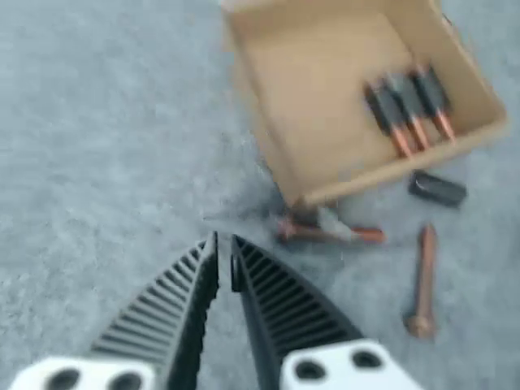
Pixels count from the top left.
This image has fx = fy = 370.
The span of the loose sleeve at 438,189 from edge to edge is 18 mm.
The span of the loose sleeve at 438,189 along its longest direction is 38 mm.
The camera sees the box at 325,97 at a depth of 275 mm.
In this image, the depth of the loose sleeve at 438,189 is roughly 250 mm.
